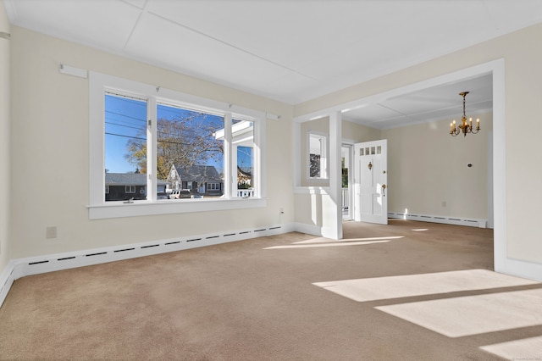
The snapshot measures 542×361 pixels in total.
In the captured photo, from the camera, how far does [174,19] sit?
2.76 metres

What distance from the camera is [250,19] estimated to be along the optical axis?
2777 mm

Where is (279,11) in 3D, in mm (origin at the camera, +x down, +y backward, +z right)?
(-1709, -2637, 90)

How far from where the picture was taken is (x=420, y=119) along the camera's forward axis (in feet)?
22.5

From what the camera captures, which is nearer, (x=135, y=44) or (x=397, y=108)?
(x=135, y=44)

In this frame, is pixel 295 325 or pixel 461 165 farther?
pixel 461 165

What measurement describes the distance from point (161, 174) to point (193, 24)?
2.08 meters

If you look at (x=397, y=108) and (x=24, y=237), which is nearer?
(x=24, y=237)

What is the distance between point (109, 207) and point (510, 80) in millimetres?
4889

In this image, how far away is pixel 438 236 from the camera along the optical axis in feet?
16.3

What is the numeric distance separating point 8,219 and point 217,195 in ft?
8.43

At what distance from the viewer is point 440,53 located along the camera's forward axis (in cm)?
338

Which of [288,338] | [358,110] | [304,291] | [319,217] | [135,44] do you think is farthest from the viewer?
[358,110]

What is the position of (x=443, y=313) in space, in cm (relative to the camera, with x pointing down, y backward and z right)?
(101, -198, 131)

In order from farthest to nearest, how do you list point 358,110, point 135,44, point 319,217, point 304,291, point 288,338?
1. point 358,110
2. point 319,217
3. point 135,44
4. point 304,291
5. point 288,338

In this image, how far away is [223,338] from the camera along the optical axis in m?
1.67

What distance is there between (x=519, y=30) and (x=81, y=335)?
482cm

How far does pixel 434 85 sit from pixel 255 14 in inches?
98.6

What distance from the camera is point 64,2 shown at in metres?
2.53

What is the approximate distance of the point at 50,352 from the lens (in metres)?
1.52

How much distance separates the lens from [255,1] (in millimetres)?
2486

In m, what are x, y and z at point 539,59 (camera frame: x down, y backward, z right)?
(-1.23, -2.67, 2.75)

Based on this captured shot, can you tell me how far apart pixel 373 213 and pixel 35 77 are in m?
6.82
